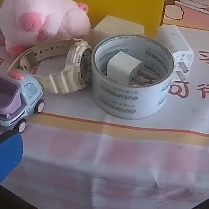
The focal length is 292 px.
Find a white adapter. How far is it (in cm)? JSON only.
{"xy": [180, 47], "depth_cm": 30.2}
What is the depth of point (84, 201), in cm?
24.8
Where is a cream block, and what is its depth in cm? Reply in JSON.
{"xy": [119, 25], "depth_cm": 35.3}
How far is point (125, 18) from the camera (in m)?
0.365
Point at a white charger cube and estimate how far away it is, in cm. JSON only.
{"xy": [122, 69], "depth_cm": 30.1}
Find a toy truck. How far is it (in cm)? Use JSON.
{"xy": [12, 97], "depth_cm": 25.1}
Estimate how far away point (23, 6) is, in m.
0.287
